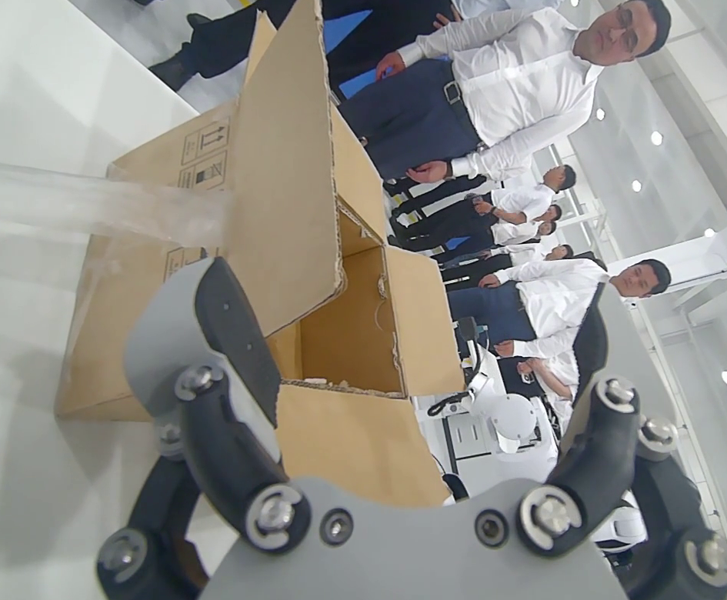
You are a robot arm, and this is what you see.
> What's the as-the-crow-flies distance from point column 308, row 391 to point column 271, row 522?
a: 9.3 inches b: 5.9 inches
a: 9.3 inches
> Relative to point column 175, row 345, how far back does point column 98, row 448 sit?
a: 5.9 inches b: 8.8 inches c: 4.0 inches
b: 8.8 inches
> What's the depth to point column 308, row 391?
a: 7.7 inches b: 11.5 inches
b: 11.5 inches
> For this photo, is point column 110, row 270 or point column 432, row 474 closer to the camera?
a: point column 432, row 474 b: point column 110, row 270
b: point column 110, row 270
